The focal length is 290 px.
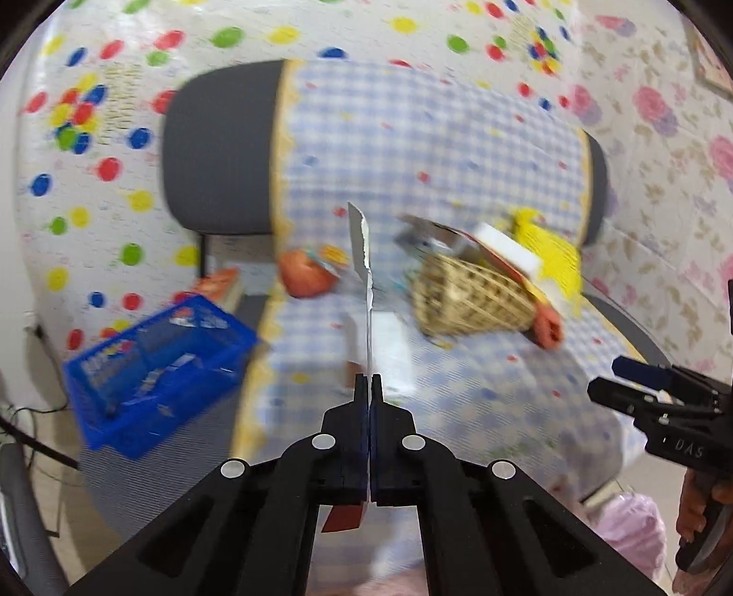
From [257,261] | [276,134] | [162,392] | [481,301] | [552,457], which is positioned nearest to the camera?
[162,392]

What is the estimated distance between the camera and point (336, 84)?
32.9 cm

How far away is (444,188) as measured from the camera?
1.316 ft

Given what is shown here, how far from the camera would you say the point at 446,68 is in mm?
423

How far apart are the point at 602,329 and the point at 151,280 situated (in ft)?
2.67

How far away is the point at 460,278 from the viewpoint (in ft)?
0.90

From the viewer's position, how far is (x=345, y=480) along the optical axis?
6.5 centimetres

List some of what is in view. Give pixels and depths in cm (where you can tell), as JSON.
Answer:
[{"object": "blue crate", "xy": [156, 373], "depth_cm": 22.8}, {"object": "flat red packet", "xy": [367, 273]}]

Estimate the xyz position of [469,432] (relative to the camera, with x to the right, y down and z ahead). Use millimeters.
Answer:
(86, 110, 210)

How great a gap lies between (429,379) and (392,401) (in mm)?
45

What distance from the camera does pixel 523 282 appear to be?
29.3 cm

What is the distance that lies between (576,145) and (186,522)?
689mm

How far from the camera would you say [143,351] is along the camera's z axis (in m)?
0.22

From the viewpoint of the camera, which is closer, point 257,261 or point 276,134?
point 276,134

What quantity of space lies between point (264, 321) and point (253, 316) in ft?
0.07

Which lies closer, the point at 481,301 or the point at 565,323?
the point at 481,301

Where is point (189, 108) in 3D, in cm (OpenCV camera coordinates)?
(-25.7, -28.2, 29.9)

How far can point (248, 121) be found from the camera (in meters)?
0.32
